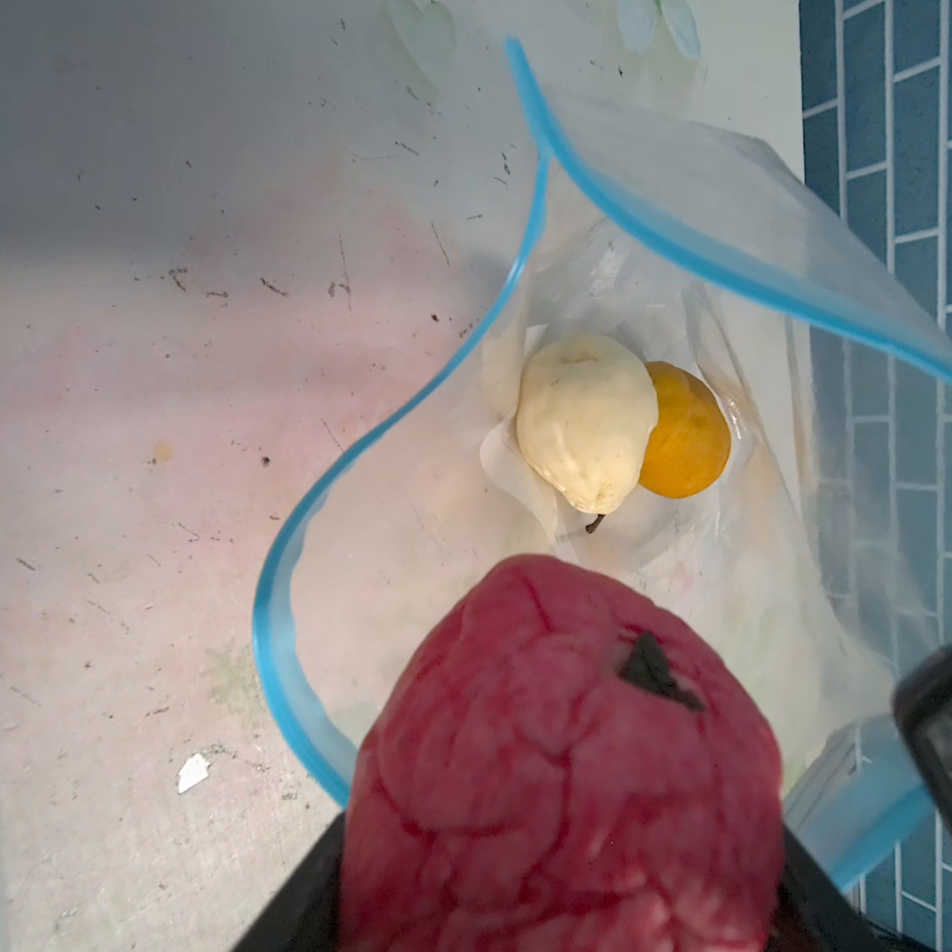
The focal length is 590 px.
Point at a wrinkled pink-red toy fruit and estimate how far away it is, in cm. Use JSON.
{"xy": [567, 807], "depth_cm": 6.4}
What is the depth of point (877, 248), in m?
0.554
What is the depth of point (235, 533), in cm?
21.5
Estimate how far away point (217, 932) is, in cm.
21.8
